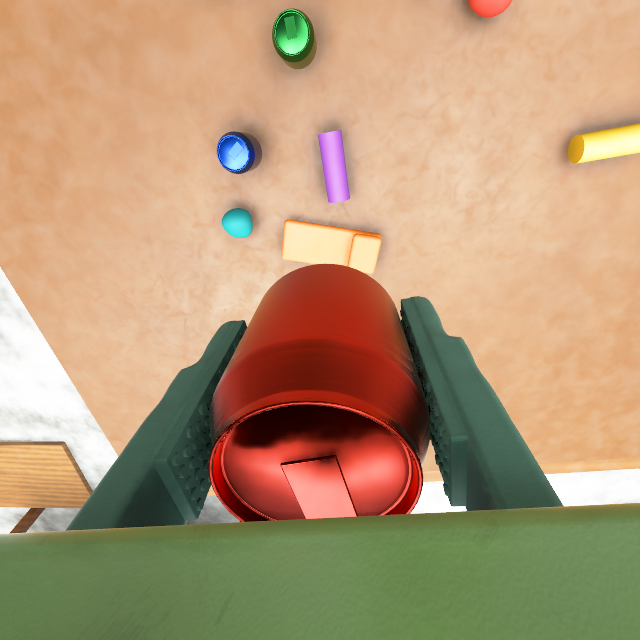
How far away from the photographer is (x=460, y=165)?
0.602 meters

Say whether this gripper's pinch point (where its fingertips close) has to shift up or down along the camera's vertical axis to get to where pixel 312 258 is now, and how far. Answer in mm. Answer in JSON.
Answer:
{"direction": "up", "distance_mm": 124}

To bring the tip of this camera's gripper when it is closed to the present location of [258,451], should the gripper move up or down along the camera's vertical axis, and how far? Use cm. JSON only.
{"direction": "down", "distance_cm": 3.0}

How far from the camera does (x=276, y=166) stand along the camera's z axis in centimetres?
62.0

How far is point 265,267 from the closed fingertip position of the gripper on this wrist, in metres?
0.587

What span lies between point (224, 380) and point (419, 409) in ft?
0.162

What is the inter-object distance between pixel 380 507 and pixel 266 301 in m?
0.072

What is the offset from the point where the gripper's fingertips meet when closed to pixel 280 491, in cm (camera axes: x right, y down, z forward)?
(-1.3, 4.2, -5.8)

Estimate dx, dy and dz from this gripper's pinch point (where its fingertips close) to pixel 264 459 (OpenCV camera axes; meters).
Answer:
(-0.016, 0.032, -0.063)

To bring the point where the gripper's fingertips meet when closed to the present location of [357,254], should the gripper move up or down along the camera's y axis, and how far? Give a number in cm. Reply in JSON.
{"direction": "up", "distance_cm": 12.7}

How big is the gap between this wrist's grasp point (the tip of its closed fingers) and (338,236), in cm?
53.5

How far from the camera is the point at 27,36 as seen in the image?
1.814 feet

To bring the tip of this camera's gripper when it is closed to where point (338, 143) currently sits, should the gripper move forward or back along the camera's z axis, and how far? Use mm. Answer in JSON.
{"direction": "forward", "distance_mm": 420}

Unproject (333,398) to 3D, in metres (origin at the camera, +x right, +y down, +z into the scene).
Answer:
(0.003, 0.016, 0.071)

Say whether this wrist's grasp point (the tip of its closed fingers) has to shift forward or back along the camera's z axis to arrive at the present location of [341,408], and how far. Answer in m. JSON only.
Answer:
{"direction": "back", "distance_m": 0.076}

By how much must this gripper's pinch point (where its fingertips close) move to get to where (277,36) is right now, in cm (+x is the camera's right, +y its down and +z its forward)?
(-6.1, -39.3, 32.5)

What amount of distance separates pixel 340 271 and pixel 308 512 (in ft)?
0.256

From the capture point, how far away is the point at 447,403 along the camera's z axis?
0.078m

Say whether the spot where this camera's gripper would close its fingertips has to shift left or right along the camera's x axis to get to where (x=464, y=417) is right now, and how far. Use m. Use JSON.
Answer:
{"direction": "right", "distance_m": 0.028}

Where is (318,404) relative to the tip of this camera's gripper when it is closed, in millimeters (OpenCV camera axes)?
(-3, 16, -76)
